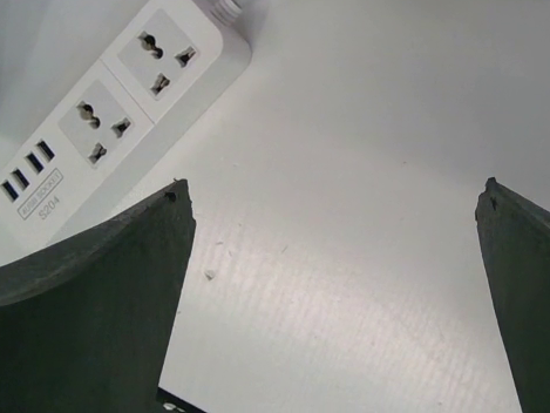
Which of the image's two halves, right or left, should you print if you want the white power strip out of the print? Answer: right
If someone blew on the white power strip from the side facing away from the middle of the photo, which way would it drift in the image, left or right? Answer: right
